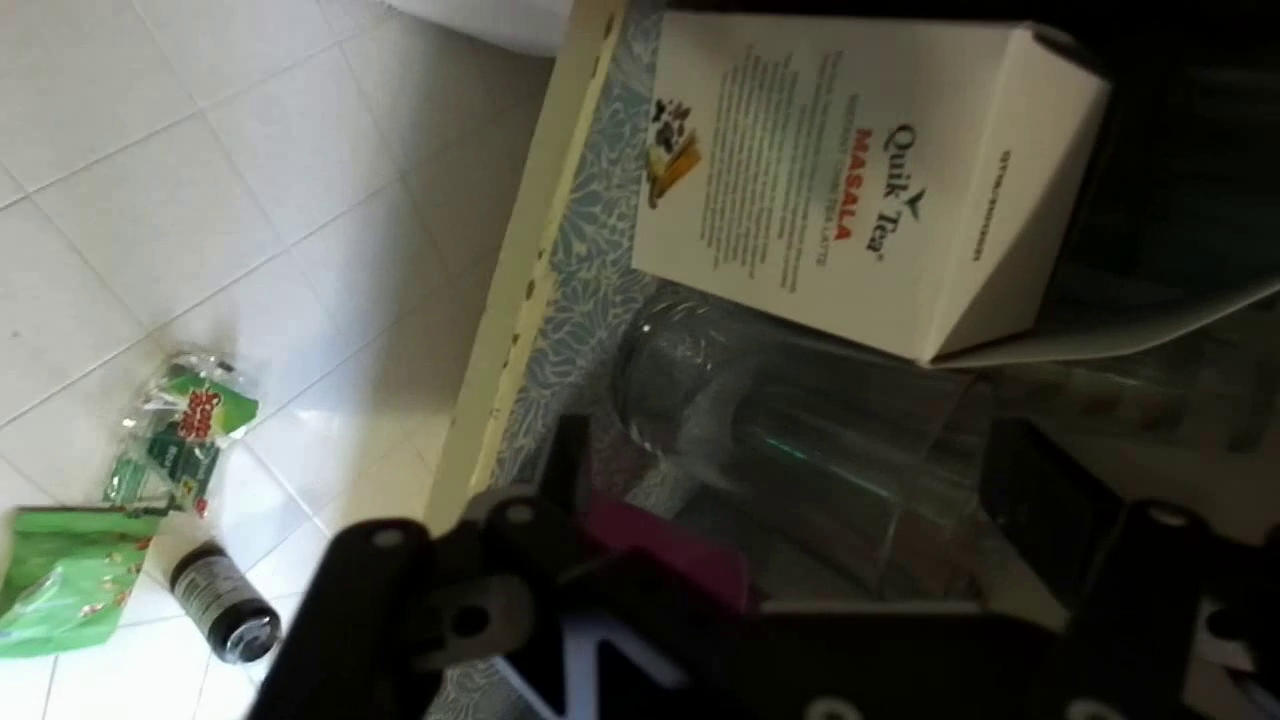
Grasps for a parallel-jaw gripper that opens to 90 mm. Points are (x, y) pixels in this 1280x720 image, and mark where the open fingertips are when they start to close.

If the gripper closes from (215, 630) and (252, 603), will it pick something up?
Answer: No

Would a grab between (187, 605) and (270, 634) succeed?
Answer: Yes

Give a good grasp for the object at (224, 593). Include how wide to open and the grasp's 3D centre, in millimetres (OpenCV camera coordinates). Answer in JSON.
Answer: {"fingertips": [[190, 649], [275, 586]], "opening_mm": 66, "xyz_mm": [-306, 189, 545]}

